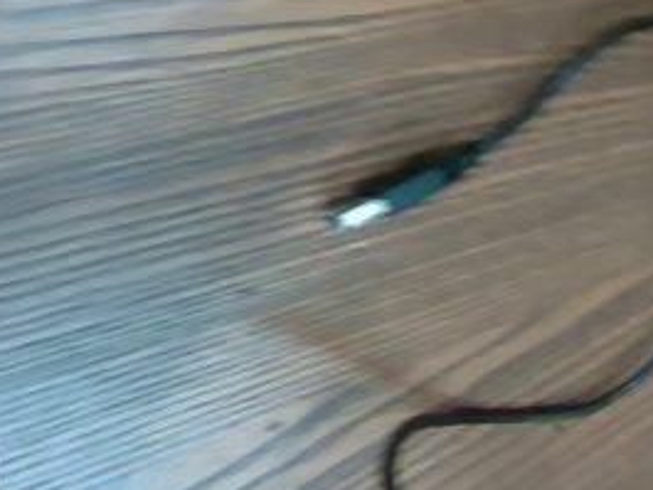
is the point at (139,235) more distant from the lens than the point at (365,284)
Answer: nope
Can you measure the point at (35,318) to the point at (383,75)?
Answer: A string stretched from the point at (35,318) to the point at (383,75) would measure 10.8 centimeters.
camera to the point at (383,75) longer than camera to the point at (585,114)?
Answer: nope
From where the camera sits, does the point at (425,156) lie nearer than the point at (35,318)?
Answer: nope
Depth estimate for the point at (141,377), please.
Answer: The point at (141,377) sits 21.9 centimeters from the camera.
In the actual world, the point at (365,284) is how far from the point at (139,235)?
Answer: The 3D distance between the point at (365,284) and the point at (139,235) comes to 7.0 centimeters.
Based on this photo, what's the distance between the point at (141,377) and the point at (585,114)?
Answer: Measured point to point, the point at (141,377) and the point at (585,114) are 15.9 centimeters apart.
